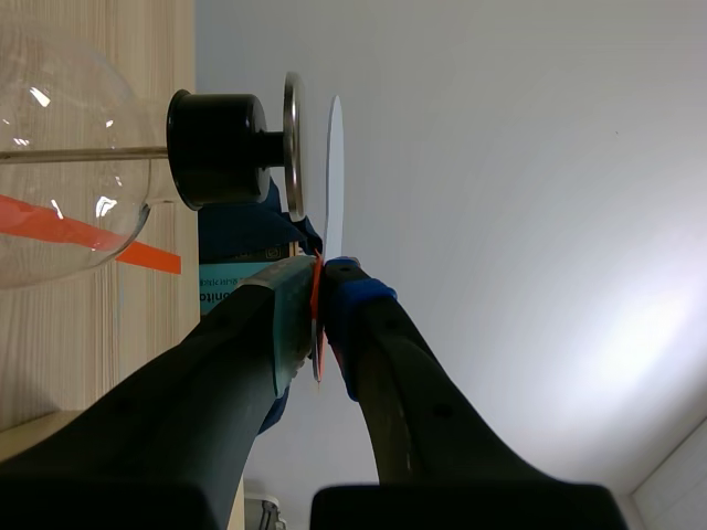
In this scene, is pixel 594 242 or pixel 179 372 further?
pixel 594 242

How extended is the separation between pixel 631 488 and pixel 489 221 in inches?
81.08

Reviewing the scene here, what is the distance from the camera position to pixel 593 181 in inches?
42.97

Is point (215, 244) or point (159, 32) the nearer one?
point (159, 32)

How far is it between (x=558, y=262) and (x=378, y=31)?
0.81 meters

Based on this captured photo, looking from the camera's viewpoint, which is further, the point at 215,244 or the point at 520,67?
the point at 520,67

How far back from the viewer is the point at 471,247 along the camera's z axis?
47.21 inches

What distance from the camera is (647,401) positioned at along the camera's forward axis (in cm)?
173.1

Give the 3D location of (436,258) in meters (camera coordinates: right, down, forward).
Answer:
(0.214, -0.010, 1.219)

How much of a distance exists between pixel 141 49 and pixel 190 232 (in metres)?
0.19

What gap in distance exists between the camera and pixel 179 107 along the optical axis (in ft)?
0.45

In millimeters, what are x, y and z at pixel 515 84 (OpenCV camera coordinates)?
(336, -387, 933)

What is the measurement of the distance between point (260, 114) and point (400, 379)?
0.11 meters

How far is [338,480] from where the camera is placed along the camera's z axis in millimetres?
1994

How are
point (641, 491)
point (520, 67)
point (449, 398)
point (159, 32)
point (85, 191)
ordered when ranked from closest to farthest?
point (449, 398), point (85, 191), point (159, 32), point (520, 67), point (641, 491)

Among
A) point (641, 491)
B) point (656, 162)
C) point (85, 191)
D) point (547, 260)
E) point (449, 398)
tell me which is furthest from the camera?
point (641, 491)

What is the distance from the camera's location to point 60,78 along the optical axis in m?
0.13

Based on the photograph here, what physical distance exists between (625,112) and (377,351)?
45.10 inches

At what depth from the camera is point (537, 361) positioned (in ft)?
5.02

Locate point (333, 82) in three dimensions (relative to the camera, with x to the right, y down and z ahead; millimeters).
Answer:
(-58, -380, 909)

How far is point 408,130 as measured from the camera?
3.229 ft

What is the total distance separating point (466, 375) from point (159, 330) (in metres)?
1.34

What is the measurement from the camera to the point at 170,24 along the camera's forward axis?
0.45 meters
